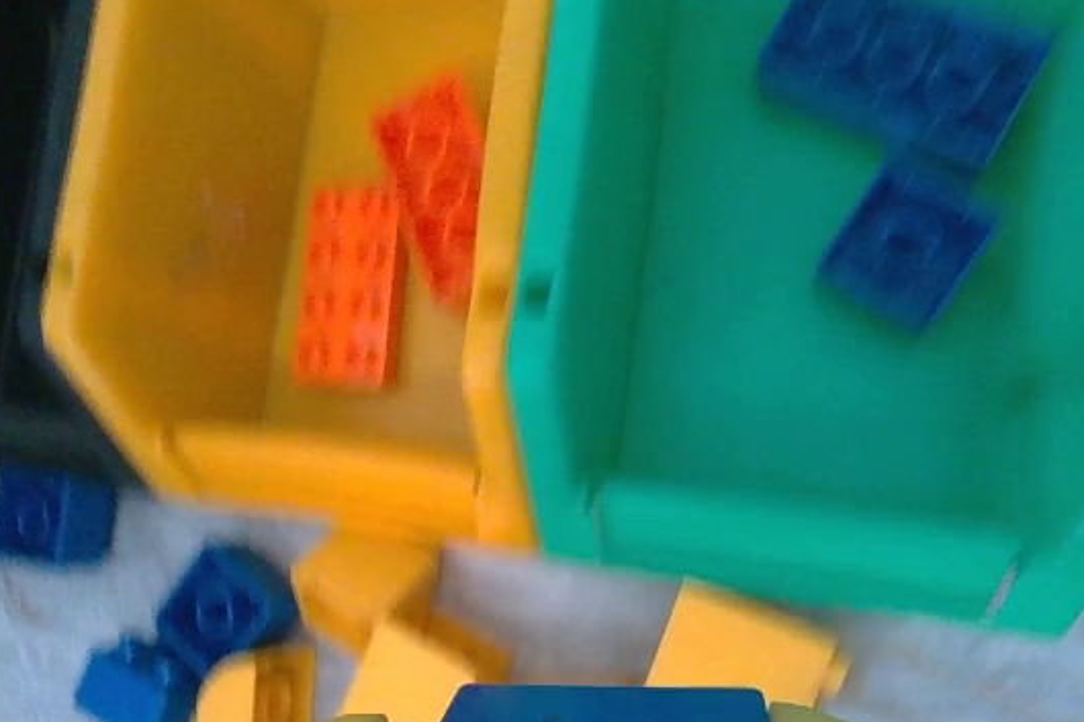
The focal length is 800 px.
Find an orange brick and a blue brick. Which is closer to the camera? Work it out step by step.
Orange brick: pixel (348, 330), depth ≈ 24.7 cm
Blue brick: pixel (913, 72), depth ≈ 19.8 cm
Compare the depths: 19.8 < 24.7
Closer to the camera: blue brick
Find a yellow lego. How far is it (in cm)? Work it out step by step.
Pixel: (727, 641)
Opposite edges: (666, 633), (840, 657)
Size in the image = √((840 - 666)² + (657 - 633)²) = 176 px
True size ≈ 4.1 cm
Distance = focal length · true size / size in the image = 800 · 4.1 / 176 = 18.6 cm
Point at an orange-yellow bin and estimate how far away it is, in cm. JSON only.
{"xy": [240, 74], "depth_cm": 23.5}
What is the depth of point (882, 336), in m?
0.21
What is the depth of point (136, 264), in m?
0.21
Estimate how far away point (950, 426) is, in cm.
20.9
